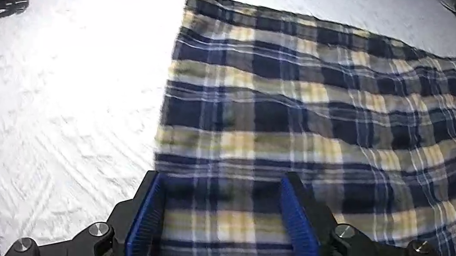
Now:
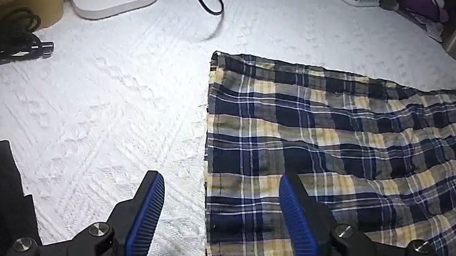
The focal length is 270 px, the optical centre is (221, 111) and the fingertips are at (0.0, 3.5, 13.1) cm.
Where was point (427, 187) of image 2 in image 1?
[434, 165]
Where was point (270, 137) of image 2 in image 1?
[241, 88]
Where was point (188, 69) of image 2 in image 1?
[161, 17]
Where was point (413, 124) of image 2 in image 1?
[420, 89]
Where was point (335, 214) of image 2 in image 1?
[314, 186]
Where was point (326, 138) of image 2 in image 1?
[312, 94]
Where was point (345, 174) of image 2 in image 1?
[331, 138]
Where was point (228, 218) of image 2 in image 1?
[178, 181]
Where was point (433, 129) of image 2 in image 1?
[446, 97]
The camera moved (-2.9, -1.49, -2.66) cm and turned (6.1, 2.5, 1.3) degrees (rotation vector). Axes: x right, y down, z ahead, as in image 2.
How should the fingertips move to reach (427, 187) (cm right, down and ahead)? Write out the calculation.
Same point in image 1: (434, 165)
Lens distortion: too large to triangulate
Depth by eye ≈ 16.3 cm
Right of the camera ≈ 16.5 cm
Down from the camera ≈ 6.1 cm
From the fingertips = (right, down, depth) − fingertips = (16.5, 6.1, 16.3) − (0.0, 3.5, 13.1) = (16.5, 2.6, 3.2) cm
If I closed now, would that point be between the fingertips? no
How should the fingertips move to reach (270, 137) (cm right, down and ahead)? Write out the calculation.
Same point in image 1: (241, 88)
Lens distortion: small
With the camera's turn undone = (241, 88) rotated by (-6.1, -2.5, -1.3) degrees = (229, 117)
Shift in x = 229 − 270 = -41 px
Pixels from centre = 229 − 221 = 8 px
Depth = (focal length × move right − pixels from centre × move ahead) / shift = (270 × (-2.9) − 8 × (-2.66)) / (-41) = (-783 − (-21.28)) / (-41) = -761.72 / (-41) = 18.6 cm
Right of the camera = (x − centre x) × depth / focal length = (270 − 221) × 18.6 / 270 = 3.4 cm
Down from the camera = (y − centre y) × depth / focal length = (137 − 111) × 18.6 / 270 = 1.8 cm
From the fingertips = (right, down, depth) − fingertips = (3.4, 1.8, 18.6) − (0.0, 3.5, 13.1) = (3.4, -1.7, 5.5) cm
If I closed now, would that point be between the fingertips? no
